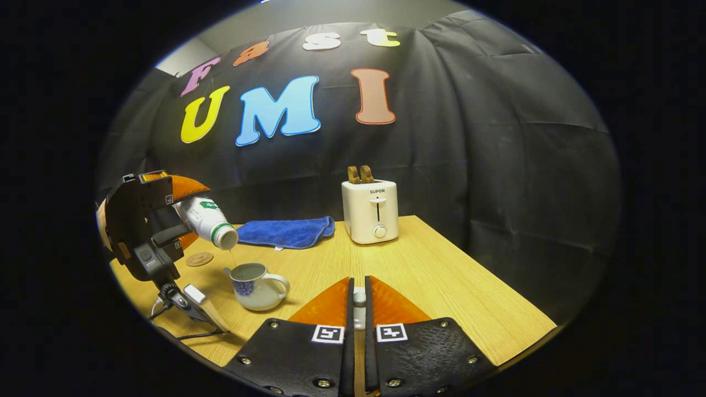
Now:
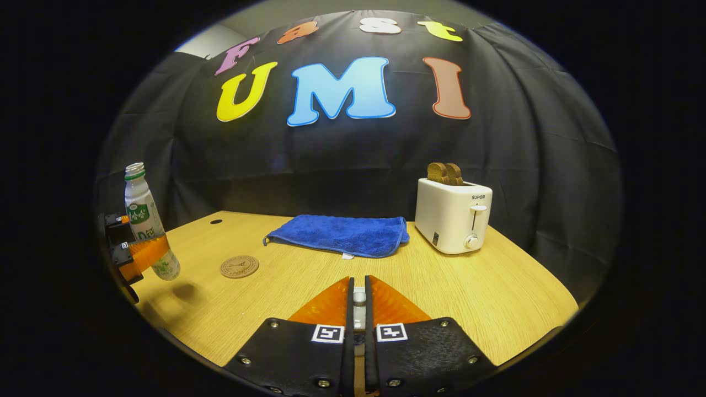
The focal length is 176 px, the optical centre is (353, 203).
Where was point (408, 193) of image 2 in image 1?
[338, 196]
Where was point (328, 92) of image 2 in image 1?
[267, 114]
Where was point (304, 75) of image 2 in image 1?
[249, 98]
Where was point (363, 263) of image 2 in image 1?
[289, 253]
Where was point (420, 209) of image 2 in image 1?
[344, 209]
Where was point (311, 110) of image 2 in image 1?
[253, 130]
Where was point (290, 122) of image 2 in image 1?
[238, 143]
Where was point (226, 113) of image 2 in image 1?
[188, 135]
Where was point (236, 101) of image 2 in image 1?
[196, 124]
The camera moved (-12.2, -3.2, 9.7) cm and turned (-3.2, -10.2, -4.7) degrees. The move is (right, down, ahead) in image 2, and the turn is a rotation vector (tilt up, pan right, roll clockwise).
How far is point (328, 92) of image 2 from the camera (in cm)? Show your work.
Match in image 1: (267, 114)
Lens distortion: too large to triangulate
Depth ≈ 49.5 cm
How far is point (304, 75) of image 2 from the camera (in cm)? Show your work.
Match in image 1: (249, 98)
Lens distortion: too large to triangulate
Depth ≈ 48.1 cm
